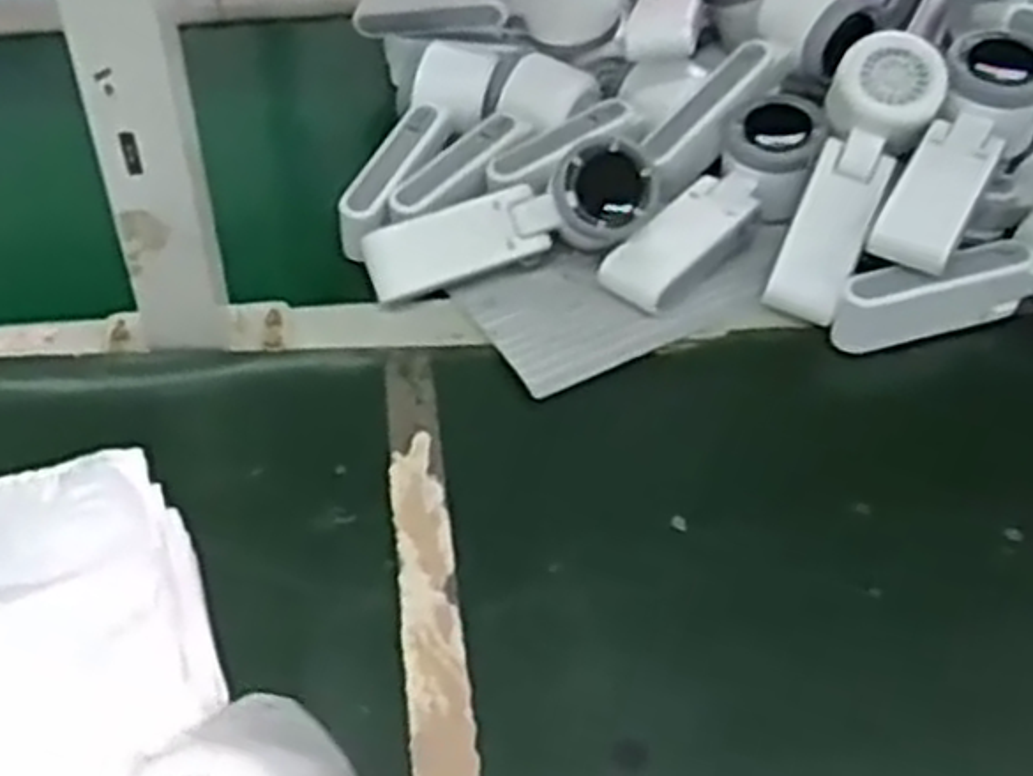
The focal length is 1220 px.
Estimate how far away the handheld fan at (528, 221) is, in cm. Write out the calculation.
Edges: (373, 290), (653, 170)
Actual size ≈ 16.8 cm
Size in pixels = √((653 − 373)² + (290 − 170)²) = 305 px
Depth = focal length × actual size / size in pixels = 1220 × 16.8 / 305 = 67.2 cm
